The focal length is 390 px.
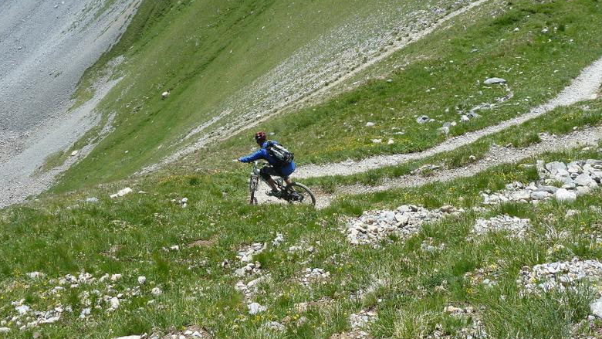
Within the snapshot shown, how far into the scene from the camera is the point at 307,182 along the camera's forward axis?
1943cm

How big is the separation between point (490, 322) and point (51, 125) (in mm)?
89040

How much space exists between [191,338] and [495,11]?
3700 cm

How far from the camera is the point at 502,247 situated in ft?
26.2

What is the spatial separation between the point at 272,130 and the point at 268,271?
22273 mm

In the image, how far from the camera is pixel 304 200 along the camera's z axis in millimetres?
16770

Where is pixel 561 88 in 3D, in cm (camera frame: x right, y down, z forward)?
(1572, -492, 2435)

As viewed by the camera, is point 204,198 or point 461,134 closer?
point 204,198

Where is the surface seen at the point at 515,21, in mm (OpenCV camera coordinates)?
(17413, -12064, 32405)

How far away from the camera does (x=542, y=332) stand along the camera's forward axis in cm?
498

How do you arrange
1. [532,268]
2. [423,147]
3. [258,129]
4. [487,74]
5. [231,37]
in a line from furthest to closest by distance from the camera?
1. [231,37]
2. [258,129]
3. [487,74]
4. [423,147]
5. [532,268]

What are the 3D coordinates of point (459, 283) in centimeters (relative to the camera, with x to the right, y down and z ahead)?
(279, 200, 708)

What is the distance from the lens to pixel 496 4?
3582 centimetres

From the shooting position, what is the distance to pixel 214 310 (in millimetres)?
7692

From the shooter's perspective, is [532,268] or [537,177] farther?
[537,177]

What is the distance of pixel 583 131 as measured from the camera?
1846 cm

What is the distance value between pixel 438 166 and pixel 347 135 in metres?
9.18

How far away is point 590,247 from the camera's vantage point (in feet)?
23.6

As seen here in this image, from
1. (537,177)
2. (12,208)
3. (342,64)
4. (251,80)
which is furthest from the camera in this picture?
(251,80)

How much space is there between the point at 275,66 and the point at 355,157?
3000 centimetres

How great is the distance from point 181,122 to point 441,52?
113 feet

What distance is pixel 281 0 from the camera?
2553 inches

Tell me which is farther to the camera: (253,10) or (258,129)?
(253,10)
